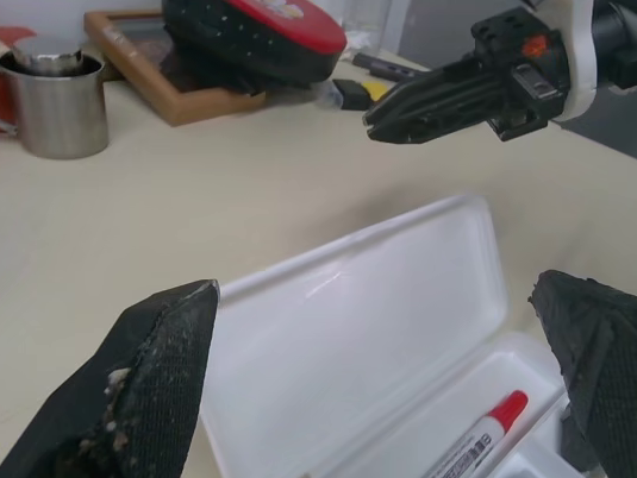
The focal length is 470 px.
**Question:** Which of point (432,459) and point (245,282) is at the front, depth-wise?
Options: point (245,282) | point (432,459)
**Answer:** point (245,282)

**Question:** Distance of point (245,282) relative to point (150,303)?
Options: 4.2 in | 11.5 in | 6.9 in | 19.0 in
**Answer:** 4.2 in

**Question:** Please report the distance between the lens and point (14,93).
Options: 15.1 in | 28.0 in
**Answer:** 15.1 in

